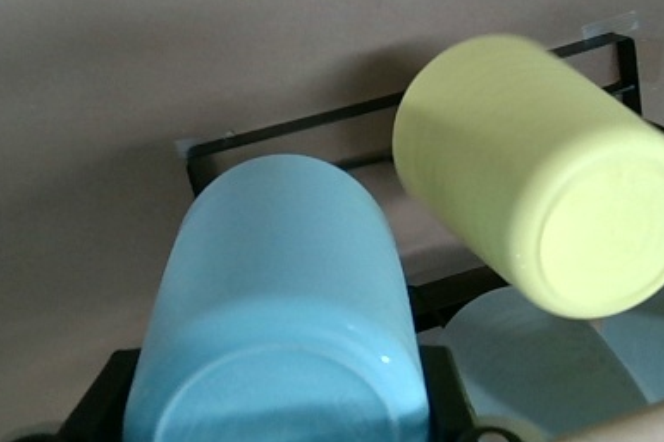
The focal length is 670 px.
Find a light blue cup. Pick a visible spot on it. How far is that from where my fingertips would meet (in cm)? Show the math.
Where the fingertips would meet: pixel (283, 376), depth ≈ 16.4 cm
Light blue cup: pixel (276, 413), depth ≈ 11.9 cm
Ahead = object depth − fingertip depth = 11.9 − 16.4 = -4.5 cm
Right of the fingertips ≈ 0.2 cm
Down from the fingertips ≈ -1.1 cm
Distance = √(ahead² + right² + down²) = √((-4.5)² + 0.2² + (-1.1)²) = 4.6 cm
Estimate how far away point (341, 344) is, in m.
0.12
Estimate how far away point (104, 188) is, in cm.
31.9
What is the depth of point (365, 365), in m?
0.12
